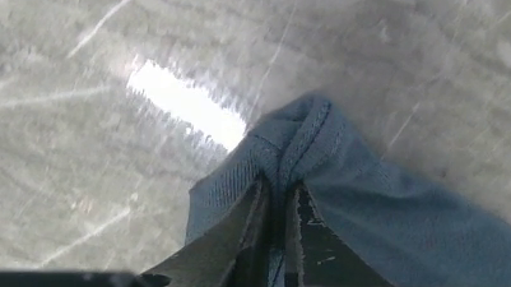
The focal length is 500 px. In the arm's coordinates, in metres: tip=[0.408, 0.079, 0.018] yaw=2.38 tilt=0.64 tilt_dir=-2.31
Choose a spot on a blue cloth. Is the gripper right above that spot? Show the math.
Blue cloth: pixel (428, 240)
Going straight down, the gripper lands at: (282, 184)
Gap right in the image ≈ 0.046 m
Gap up in the image ≈ -0.018 m
Image right, in the arm's axes = (cos(yaw), sin(yaw)) = (cos(2.38), sin(2.38)) = (-0.724, 0.690)
Image up, in the arm's axes = (-sin(yaw), cos(yaw)) = (-0.690, -0.724)
Move = gap right * image right + gap up * image up = 0.046 * (-0.724, 0.690) + (-0.018) * (-0.690, -0.724) = (-0.021, 0.045) m
Target = tip + move = (0.408, 0.079) + (-0.021, 0.045) = (0.387, 0.124) m
Length of the move = sqrt((-0.021)^2 + 0.045^2) = 0.050 m
Lined up (within 0.02 m)? 0.050 >= 0.02, so no
